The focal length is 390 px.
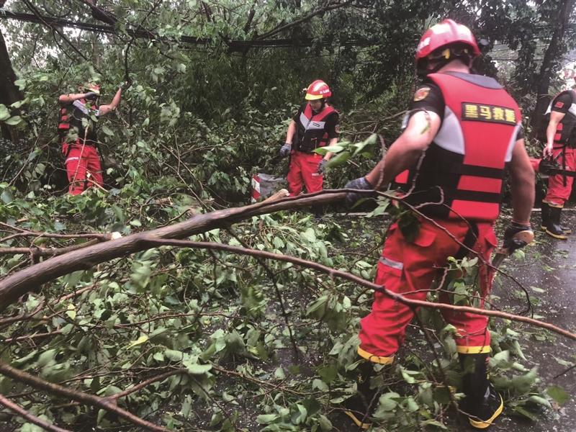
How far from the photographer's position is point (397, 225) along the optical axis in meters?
1.82

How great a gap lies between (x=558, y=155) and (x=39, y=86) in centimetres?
599

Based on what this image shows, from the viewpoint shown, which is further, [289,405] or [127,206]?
[127,206]

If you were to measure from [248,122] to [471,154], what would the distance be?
17.9 feet

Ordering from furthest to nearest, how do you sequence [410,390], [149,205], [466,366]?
1. [149,205]
2. [410,390]
3. [466,366]

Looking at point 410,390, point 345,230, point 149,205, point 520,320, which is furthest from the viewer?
point 345,230

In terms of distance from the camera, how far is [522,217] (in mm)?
2049

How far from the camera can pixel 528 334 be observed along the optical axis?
9.06 feet

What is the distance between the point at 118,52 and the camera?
23.0ft

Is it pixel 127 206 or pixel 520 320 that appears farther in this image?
pixel 127 206

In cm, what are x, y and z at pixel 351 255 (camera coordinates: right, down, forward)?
(60, 38, 371)

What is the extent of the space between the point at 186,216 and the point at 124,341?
2.74ft

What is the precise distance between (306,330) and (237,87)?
19.0 feet

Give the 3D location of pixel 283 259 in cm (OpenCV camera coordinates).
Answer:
(-1, 13, 117)

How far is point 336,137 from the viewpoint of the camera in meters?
4.79

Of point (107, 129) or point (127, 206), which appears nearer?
point (127, 206)

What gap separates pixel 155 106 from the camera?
4270mm

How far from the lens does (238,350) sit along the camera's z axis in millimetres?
1821

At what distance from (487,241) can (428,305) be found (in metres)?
0.97

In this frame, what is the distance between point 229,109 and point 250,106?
2.67 ft

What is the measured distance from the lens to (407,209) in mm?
1671

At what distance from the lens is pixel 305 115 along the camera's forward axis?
16.0ft

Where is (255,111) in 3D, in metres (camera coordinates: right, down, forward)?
(-0.58, -1.86, 6.91)
